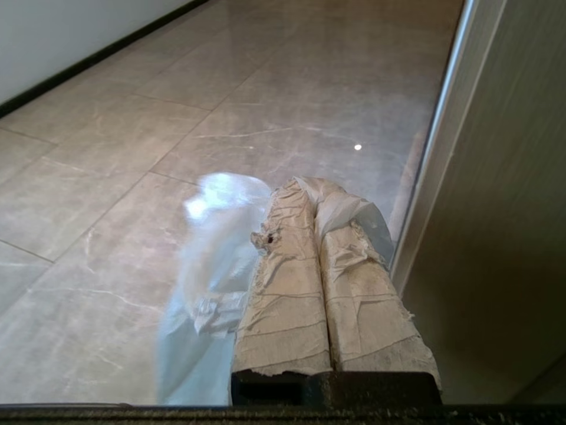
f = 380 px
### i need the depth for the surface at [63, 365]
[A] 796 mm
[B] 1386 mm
[A] 796 mm

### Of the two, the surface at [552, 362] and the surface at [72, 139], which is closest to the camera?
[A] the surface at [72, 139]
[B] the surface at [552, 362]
[B] the surface at [552, 362]

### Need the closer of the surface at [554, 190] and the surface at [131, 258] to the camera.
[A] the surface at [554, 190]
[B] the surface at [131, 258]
[A] the surface at [554, 190]

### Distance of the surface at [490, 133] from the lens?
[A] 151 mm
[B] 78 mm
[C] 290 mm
[C] 290 mm

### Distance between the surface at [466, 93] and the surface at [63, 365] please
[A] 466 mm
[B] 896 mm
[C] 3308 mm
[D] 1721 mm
[B] 896 mm

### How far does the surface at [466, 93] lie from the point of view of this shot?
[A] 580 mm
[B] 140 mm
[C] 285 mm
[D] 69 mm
[C] 285 mm

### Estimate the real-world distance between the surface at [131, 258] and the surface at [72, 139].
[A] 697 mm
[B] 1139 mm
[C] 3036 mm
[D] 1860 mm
[A] 697 mm

